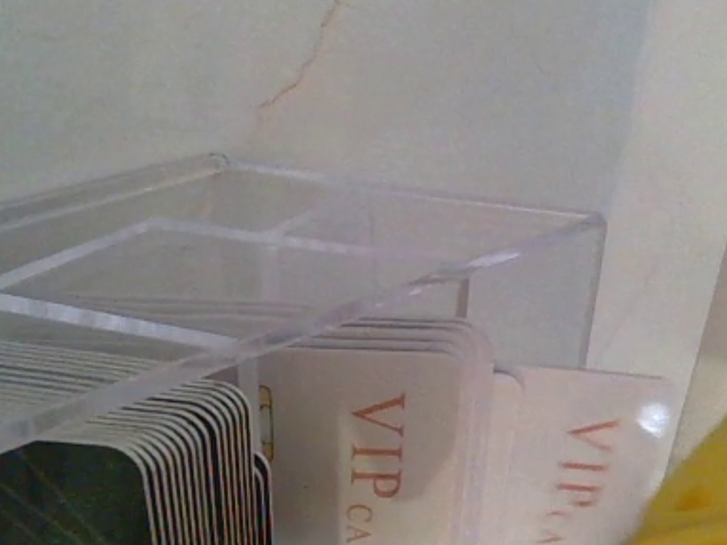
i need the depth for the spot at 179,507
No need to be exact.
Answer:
Somewhere near 72 millimeters.
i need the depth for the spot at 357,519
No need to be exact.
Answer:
Somewhere near 94 millimeters.
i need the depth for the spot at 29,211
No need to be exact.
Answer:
Somewhere near 108 millimeters.
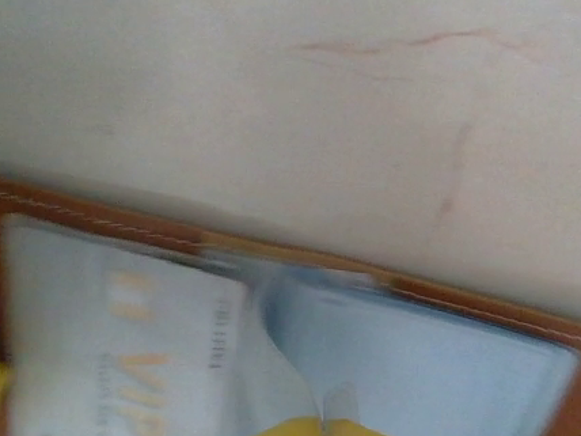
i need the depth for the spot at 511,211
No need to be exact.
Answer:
Somewhere near 115 millimeters.
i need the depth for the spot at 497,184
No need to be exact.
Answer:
Somewhere near 113 millimeters.
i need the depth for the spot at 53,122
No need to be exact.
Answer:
Somewhere near 118 millimeters.
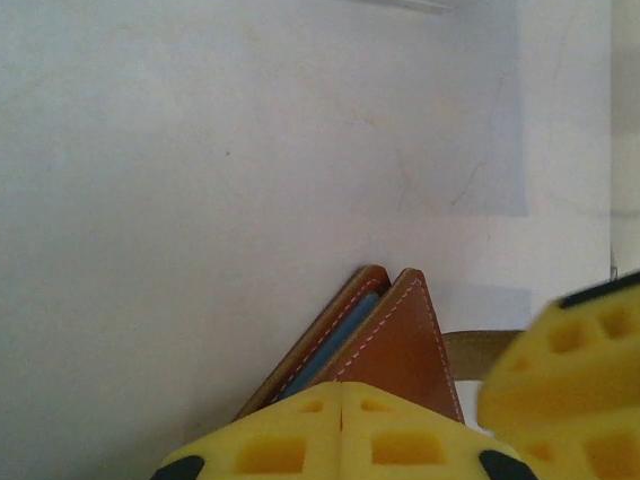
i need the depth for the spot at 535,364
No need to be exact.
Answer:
Somewhere near 114 millimeters.
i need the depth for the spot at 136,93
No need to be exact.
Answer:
Somewhere near 72 millimeters.
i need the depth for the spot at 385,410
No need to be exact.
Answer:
Somewhere near 77 millimeters.
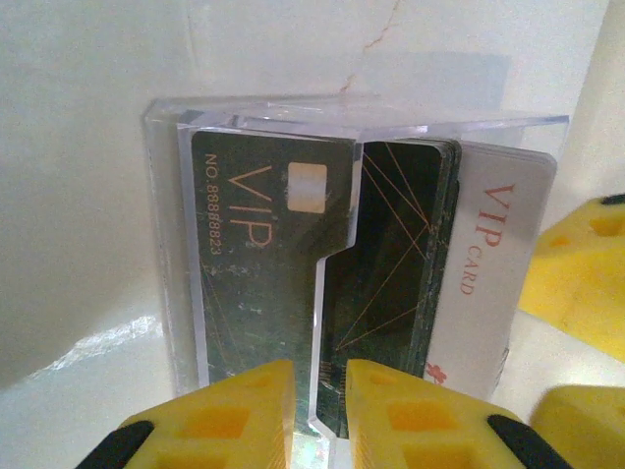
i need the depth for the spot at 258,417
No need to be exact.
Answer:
Somewhere near 65 millimeters.
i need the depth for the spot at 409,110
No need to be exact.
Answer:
Somewhere near 174 millimeters.
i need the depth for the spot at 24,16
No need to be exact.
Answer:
Somewhere near 65 millimeters.
